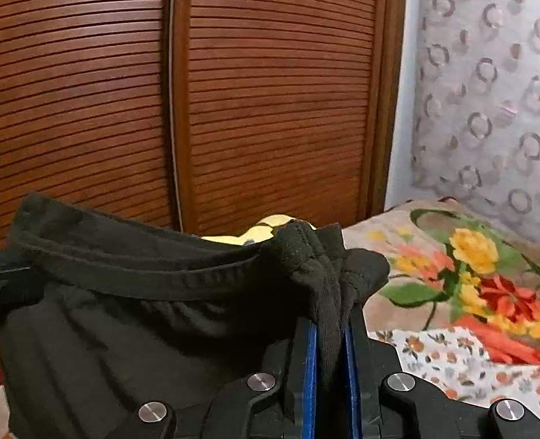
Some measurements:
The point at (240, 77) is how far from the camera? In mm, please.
826 millimetres
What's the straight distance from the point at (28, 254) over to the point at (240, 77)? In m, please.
0.763 metres
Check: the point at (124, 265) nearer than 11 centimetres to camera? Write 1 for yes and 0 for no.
0
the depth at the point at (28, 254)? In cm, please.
15.7 centimetres
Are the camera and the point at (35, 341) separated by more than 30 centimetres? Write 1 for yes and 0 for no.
0
